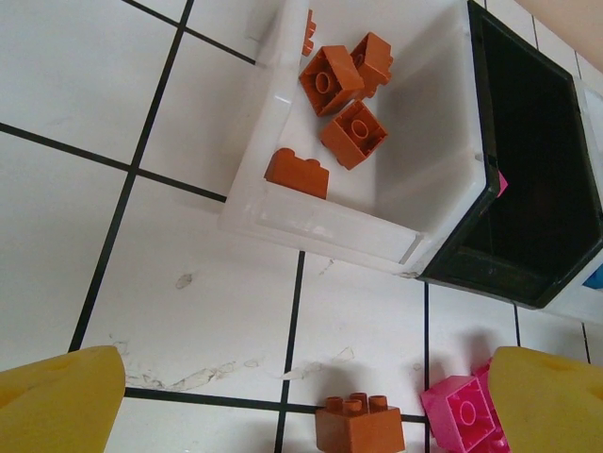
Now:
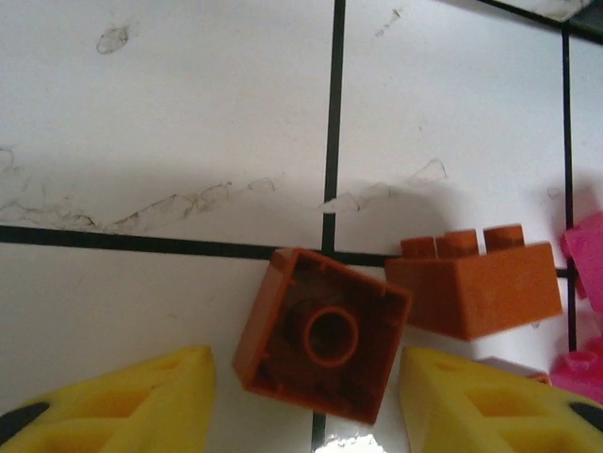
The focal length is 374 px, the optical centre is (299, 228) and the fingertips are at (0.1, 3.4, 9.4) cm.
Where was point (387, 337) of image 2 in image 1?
out of view
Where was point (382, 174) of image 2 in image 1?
[318, 355]
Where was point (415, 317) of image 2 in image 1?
[329, 448]
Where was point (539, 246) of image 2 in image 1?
[394, 410]
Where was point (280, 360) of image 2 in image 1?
out of view
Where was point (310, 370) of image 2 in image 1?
out of view
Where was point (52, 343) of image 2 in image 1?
out of view
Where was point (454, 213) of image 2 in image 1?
[357, 380]
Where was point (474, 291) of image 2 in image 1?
[358, 436]
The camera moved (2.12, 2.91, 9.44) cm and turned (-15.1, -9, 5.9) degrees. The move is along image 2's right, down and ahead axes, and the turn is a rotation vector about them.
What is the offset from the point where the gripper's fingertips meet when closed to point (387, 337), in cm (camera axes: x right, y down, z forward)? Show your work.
In image 1: out of view, so can't triangulate
Depth ≈ 8.6 cm
Right of the camera = (x - centre x) × depth / focal length = (387 - 299) × 8.6 / 374 = 2.0 cm
Down from the camera = (y - centre y) × depth / focal length = (337 - 228) × 8.6 / 374 = 2.5 cm
From the fingertips = (right, down, depth) - fingertips = (2.0, 2.5, 8.6) - (0.1, 3.4, 9.4) = (1.9, -0.9, -0.8) cm
Would the fingertips close on that exact spot? maybe
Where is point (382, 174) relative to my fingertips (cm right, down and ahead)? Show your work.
In image 1: (318, 355)
Lens distortion: small
Corrected for the turn = (318, 355) rotated by (15.1, 9, -5.9) degrees = (383, 248)
Disparity in y = 248 - 174 = 74 px
Pixels from centre = 248 - 228 = 20 px
Depth = (focal length × move down - pixels from centre × move ahead) / disparity = (374 × 2.91 - 20 × 9.44) / 74 = (1088.34 - 188.8) / 74 = 899.54 / 74 = 12.2 cm
Right of the camera = (x - centre x) × depth / focal length = (382 - 299) × 12.2 / 374 = 2.7 cm
Down from the camera = (y - centre y) × depth / focal length = (174 - 228) × 12.2 / 374 = -1.8 cm
From the fingertips = (right, down, depth) - fingertips = (2.7, -1.8, 12.2) - (0.1, 3.4, 9.4) = (2.6, -5.2, 2.8) cm
Would the fingertips close on that exact spot? no
